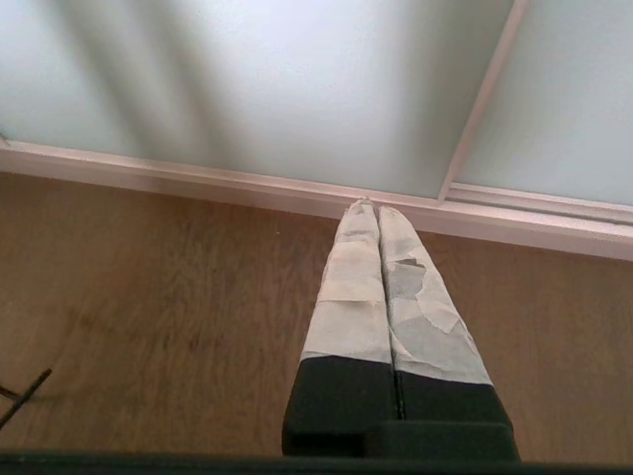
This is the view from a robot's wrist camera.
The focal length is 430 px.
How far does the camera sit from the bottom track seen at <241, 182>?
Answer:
approx. 31.7 inches
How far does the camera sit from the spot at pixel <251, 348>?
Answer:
approx. 29.0 inches
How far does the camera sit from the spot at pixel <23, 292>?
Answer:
approx. 31.0 inches
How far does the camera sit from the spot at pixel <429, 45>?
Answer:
approx. 18.7 inches
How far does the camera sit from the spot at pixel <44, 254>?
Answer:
approx. 32.3 inches
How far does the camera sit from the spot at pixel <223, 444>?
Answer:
approx. 26.2 inches
